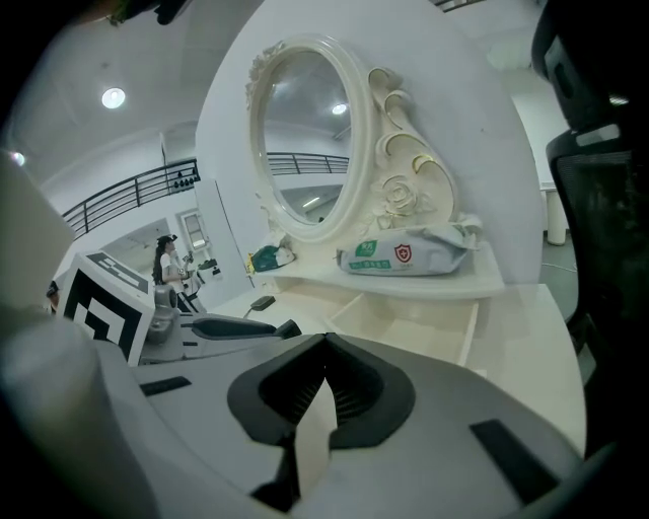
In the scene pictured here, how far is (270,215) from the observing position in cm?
59.4

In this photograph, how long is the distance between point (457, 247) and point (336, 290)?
331 mm

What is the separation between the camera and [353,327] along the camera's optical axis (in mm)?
198

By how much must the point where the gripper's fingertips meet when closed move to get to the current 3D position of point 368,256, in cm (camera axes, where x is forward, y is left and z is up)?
(8.9, -6.4, 5.6)

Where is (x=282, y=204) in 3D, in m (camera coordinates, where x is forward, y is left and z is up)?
(0.557, 0.164, 0.211)

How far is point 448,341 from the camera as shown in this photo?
0.14 m

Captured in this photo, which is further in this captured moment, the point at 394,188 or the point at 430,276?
the point at 394,188

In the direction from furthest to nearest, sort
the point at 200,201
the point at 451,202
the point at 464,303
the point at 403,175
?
the point at 200,201, the point at 403,175, the point at 451,202, the point at 464,303

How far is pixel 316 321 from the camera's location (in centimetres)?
30.7

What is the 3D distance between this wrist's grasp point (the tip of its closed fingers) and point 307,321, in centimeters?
22.9

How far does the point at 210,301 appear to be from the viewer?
1381mm

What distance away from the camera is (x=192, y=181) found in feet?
8.77

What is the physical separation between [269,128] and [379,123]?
498mm

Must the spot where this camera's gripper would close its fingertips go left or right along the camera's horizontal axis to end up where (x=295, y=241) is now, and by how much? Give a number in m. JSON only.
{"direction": "left", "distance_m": 0.099}

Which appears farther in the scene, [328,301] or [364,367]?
[328,301]

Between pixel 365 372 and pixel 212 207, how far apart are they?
1.95 metres

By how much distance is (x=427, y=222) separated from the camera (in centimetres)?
22.3

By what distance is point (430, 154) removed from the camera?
0.575ft

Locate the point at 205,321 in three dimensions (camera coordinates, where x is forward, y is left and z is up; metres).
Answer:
(0.134, 0.130, -0.068)

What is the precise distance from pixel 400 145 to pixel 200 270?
10.132 feet

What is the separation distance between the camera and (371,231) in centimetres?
31.1

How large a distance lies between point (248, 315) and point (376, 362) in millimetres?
472

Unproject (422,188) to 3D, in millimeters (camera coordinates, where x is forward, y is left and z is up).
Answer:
(208, -155, 114)

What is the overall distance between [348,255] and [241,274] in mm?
1716

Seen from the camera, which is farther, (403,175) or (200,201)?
(200,201)

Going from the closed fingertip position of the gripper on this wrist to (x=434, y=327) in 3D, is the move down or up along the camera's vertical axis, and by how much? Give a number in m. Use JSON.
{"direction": "down", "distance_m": 0.036}

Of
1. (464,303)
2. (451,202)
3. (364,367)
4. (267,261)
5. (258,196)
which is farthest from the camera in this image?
(258,196)
